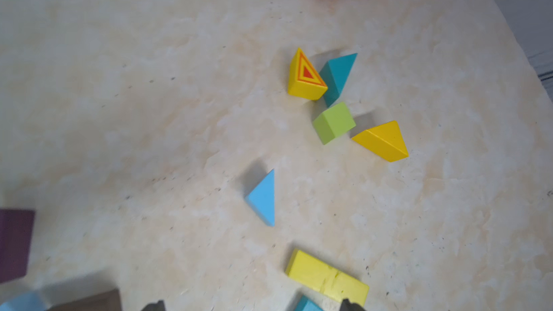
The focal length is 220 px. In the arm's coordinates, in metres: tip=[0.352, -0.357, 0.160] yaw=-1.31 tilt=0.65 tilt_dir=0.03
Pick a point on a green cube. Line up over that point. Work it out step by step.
Green cube: at (333, 122)
Spot straight below the gripper: (222, 257)
Gap right in the picture ≈ 0.113 m
Gap up in the picture ≈ 0.131 m
Picture right, in the arm's axes = (cos(yaw), sin(yaw)) = (cos(-1.31), sin(-1.31)) = (0.258, -0.966)
Picture up, in the arm's axes = (-sin(yaw), cos(yaw)) = (0.966, 0.258)
Move = gap right × picture right + gap up × picture up = 0.113 × (0.258, -0.966) + 0.131 × (0.966, 0.258) = (0.156, -0.075) m
Target = tip + move = (0.352, -0.357) + (0.156, -0.075) = (0.508, -0.432) m
Distance to move = √(0.156² + (-0.075)²) = 0.173 m
Lined up already (within 0.02 m)? 0.173 ≥ 0.02, so no
